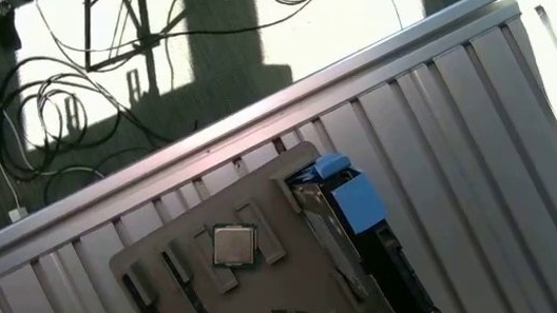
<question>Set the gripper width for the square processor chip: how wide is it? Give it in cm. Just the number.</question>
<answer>3.6</answer>
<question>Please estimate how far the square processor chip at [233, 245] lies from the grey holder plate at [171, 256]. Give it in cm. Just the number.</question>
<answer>5.2</answer>
